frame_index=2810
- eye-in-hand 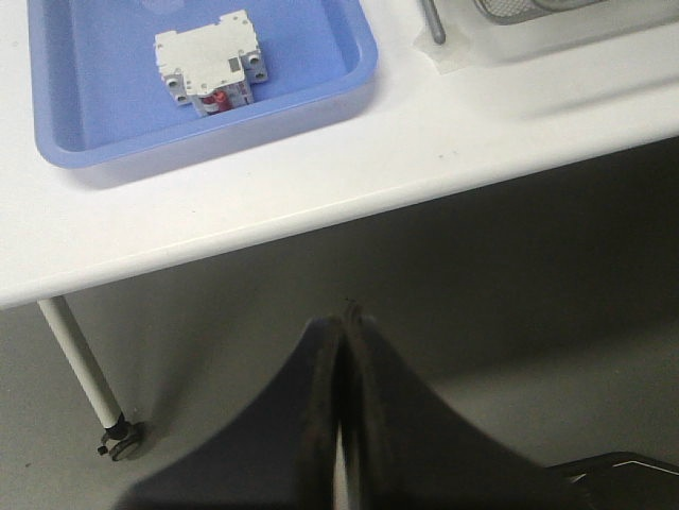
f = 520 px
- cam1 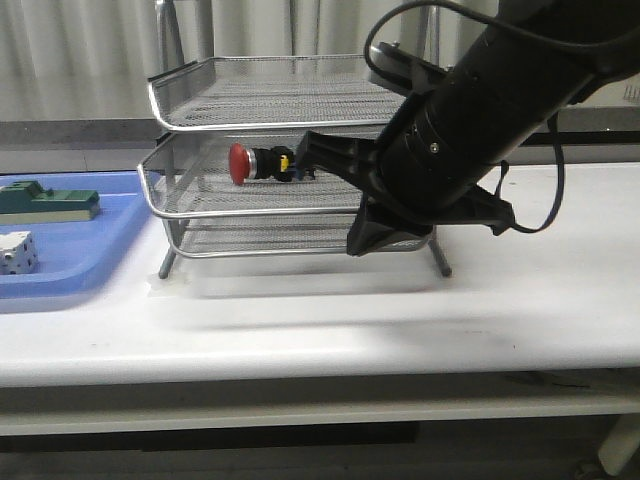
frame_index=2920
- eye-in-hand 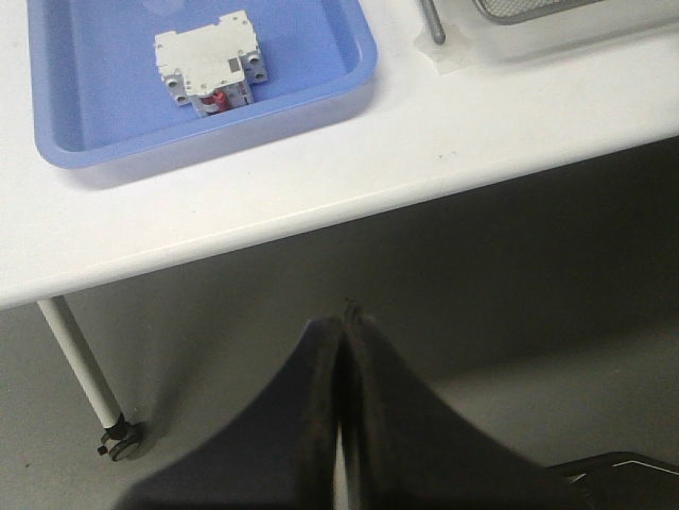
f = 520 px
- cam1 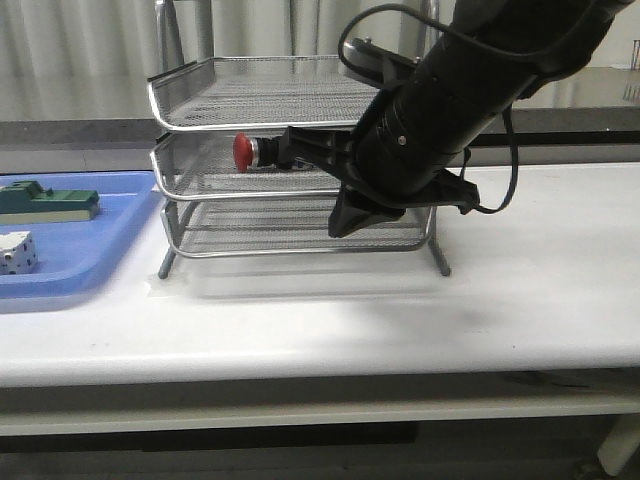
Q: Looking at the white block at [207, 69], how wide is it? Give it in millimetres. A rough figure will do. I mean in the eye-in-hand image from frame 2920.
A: 74 mm
